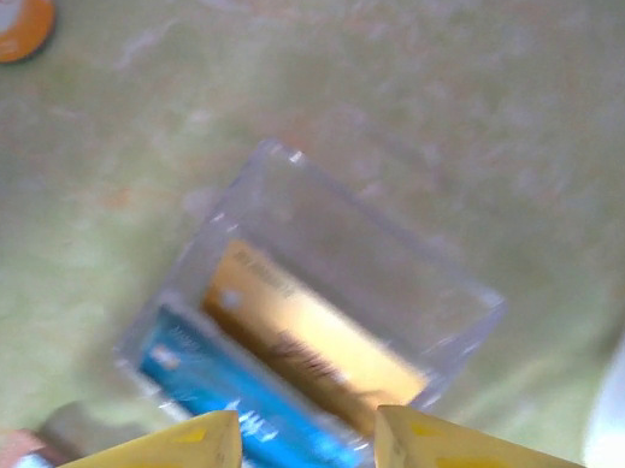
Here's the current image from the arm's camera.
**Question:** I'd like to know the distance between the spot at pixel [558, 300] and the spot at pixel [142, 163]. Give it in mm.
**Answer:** 214mm

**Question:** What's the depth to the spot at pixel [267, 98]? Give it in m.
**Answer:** 0.246m

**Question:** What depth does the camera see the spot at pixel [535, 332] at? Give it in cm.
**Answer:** 21.7cm

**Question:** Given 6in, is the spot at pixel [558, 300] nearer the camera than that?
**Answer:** No

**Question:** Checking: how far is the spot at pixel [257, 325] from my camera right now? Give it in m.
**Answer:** 0.181m

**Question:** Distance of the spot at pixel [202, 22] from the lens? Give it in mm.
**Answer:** 257mm

